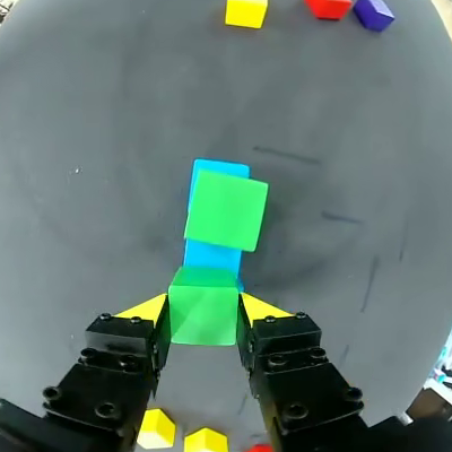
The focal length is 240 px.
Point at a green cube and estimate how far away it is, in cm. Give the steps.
Location: (228, 203)
Edge pixels: (191, 202), (261, 217)
Size in pixels = sqrt((261 - 191)**2 + (217 - 202)**2) = 72 px
True size ~ 2.9 cm
Distance = focal length * true size / size in pixels = 240 * 2.9 / 72 = 9.7 cm
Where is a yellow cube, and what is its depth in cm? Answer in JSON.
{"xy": [245, 11], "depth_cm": 13.3}
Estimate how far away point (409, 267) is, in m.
0.16
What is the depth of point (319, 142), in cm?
15.4
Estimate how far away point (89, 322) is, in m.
0.15
